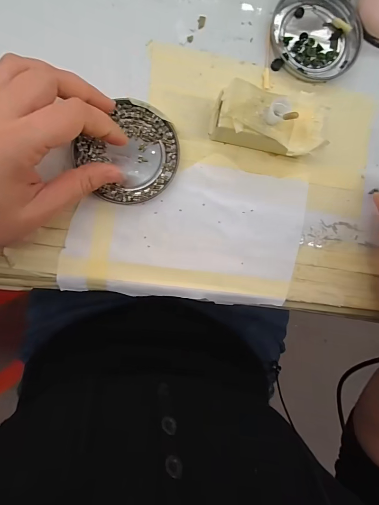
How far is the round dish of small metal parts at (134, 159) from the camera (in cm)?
23.3
